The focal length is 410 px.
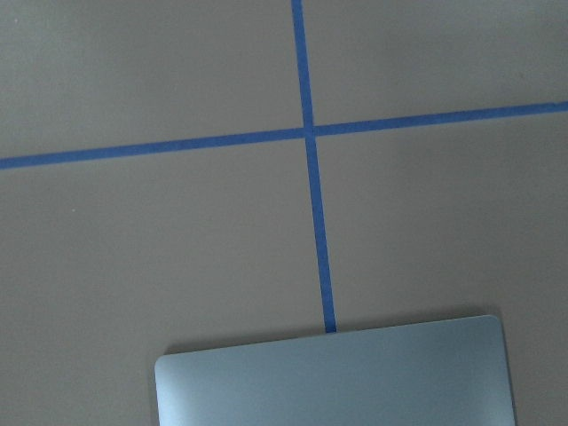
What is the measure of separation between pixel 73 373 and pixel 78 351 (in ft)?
0.064

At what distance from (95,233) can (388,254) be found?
267mm

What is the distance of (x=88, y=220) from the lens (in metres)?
0.375

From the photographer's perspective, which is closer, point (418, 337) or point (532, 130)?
point (418, 337)

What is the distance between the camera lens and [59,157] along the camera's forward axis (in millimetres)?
379

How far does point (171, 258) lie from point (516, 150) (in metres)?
0.334

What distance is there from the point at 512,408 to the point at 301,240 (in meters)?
0.232

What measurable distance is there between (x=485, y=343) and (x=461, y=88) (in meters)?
0.234

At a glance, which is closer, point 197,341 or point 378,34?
point 197,341

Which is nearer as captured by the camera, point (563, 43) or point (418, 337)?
point (418, 337)

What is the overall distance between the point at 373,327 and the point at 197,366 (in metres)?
0.158

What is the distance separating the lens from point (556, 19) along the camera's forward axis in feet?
1.290

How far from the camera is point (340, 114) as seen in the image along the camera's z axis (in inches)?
15.16

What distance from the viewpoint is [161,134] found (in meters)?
0.382

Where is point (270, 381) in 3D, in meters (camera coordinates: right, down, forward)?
(-0.012, 0.143, 0.354)

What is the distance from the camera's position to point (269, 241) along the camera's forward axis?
375 mm

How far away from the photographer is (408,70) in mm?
389

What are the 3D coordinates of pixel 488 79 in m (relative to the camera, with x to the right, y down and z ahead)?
(0.193, -0.128, 0.389)

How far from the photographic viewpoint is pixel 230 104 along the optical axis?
1.261 feet

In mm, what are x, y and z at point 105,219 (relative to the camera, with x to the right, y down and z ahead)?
(-163, 4, 375)

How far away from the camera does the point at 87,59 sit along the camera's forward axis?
386 mm
